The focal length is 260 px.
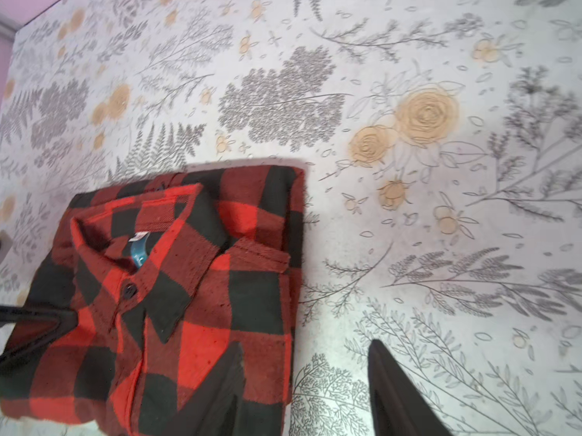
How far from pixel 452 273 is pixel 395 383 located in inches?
4.30

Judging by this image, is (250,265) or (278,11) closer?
(250,265)

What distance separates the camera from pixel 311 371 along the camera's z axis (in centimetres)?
18.7

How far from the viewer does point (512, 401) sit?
5.33 inches

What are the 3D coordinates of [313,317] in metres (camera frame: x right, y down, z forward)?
(0.017, 0.067, 0.192)

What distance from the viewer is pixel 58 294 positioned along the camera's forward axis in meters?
0.250

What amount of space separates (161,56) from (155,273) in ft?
0.846

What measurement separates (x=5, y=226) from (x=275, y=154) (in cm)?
49.1

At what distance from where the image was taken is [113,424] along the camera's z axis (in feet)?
0.673

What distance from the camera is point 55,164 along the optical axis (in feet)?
1.303

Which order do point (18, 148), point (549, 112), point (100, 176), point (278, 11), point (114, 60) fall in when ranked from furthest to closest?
point (18, 148), point (114, 60), point (100, 176), point (278, 11), point (549, 112)

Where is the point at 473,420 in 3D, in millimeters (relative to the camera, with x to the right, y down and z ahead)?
(101, 104, 142)

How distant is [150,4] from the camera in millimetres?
346

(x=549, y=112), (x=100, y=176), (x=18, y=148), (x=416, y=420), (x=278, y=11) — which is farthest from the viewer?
(x=18, y=148)

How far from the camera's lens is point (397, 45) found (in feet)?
0.616

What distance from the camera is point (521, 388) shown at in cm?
13.4

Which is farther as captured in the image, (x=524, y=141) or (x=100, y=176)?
(x=100, y=176)

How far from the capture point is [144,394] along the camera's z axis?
0.197 meters

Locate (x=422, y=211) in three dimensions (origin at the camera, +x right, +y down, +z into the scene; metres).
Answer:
(0.086, -0.004, 0.166)

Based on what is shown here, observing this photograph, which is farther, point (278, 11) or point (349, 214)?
point (278, 11)

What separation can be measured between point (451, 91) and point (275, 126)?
0.136 m

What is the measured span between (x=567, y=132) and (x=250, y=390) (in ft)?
0.754

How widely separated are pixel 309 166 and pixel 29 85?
58.0 cm
